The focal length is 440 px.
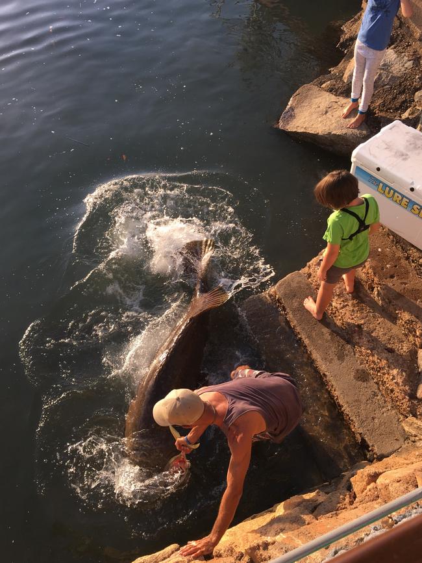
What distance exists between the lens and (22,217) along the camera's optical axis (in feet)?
23.8

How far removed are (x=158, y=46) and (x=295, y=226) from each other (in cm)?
641

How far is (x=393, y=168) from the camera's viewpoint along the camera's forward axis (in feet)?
16.0

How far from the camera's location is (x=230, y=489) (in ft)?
10.3

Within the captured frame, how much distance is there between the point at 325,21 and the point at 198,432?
1092 cm

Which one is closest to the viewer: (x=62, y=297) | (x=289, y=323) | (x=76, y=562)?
(x=76, y=562)

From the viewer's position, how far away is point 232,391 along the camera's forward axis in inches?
133

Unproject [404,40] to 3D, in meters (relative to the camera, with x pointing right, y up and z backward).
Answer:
(3.64, 4.52, -8.30)

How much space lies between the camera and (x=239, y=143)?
26.6ft

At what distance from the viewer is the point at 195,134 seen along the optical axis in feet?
27.3

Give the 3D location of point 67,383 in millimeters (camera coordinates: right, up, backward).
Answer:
(-1729, -1231, -5348)

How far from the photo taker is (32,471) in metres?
4.78

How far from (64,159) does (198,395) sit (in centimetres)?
618

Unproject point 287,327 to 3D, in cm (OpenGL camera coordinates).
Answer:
(89, -54, -518)

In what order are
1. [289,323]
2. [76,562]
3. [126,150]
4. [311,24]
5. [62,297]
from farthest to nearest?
1. [311,24]
2. [126,150]
3. [62,297]
4. [289,323]
5. [76,562]

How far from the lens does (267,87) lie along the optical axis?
9.16 metres

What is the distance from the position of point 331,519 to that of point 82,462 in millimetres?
2731

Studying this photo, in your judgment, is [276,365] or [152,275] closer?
[276,365]

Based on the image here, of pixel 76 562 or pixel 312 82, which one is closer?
pixel 76 562

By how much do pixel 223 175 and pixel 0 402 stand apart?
15.8 ft

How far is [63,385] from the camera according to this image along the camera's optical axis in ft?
17.5

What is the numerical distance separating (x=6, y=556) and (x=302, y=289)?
4143 millimetres

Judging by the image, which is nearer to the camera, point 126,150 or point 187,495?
point 187,495
